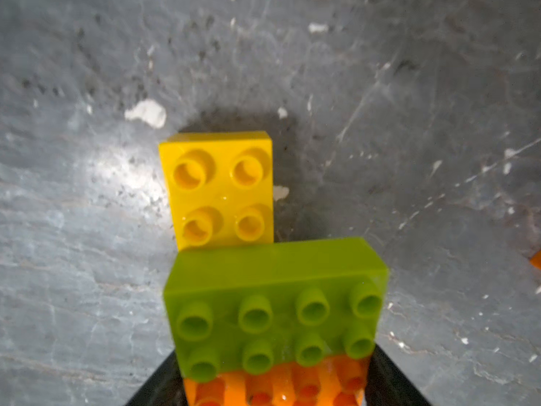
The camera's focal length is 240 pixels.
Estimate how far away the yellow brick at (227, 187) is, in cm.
7.1
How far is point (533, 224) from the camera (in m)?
0.116
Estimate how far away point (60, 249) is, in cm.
9.8
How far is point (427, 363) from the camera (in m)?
0.151
